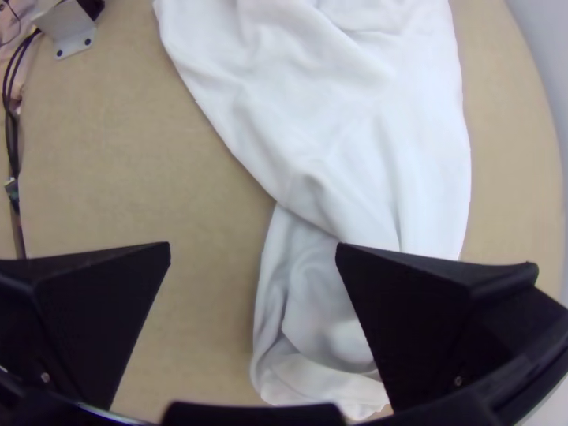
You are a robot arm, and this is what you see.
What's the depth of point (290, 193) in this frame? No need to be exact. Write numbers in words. Twenty centimetres
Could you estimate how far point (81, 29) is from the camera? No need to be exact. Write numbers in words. Seventeen centimetres
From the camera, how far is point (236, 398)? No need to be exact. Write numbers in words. Twenty-one centimetres
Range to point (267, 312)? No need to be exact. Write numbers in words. Twenty-one centimetres
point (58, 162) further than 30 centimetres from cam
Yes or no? No
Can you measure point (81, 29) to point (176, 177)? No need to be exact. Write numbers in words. Twenty centimetres
